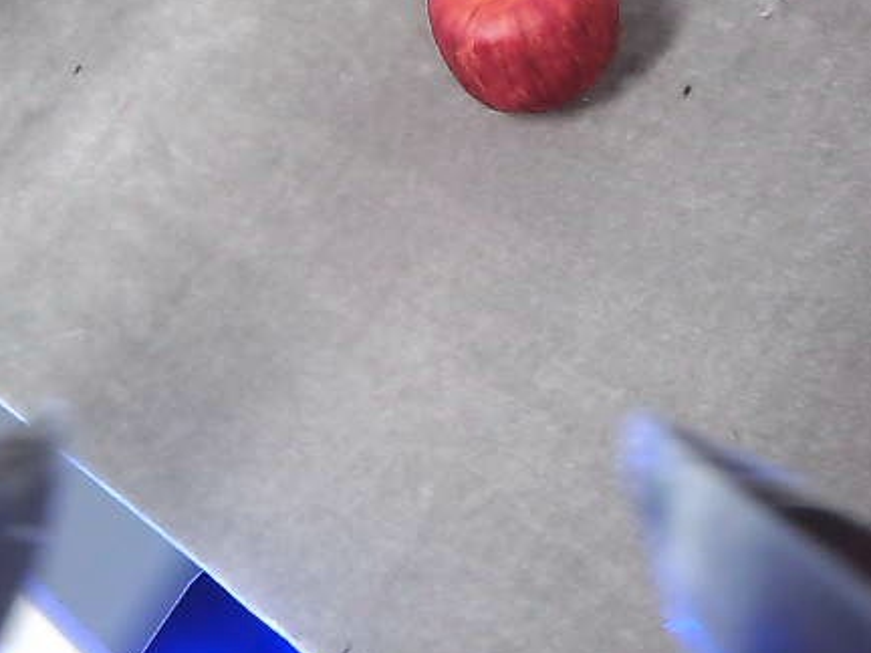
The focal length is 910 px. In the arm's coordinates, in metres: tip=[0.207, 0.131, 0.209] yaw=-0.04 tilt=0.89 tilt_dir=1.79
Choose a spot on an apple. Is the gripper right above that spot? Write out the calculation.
Apple: pixel (523, 1)
Spot straight below the gripper: (523, 604)
Error right in the picture ≈ 0.024 m
Error up in the picture ≈ 0.189 m
Picture right, in the arm's axes = (cos(yaw), sin(yaw)) = (cos(-0.04), sin(-0.04)) = (0.999, -0.040)
Picture up, in the arm's axes = (-sin(yaw), cos(yaw)) = (0.040, 0.999)
Move = error right × picture right + error up × picture up = 0.024 × (0.999, -0.040) + 0.189 × (0.040, 0.999) = (0.032, 0.188) m
Goal = tip + move = (0.207, 0.131) + (0.032, 0.188) = (0.239, 0.319) m
Length of the move = √(0.032² + 0.188²) = 0.191 m
Lined up (within 0.02 m)? 0.191 ≥ 0.02, so no
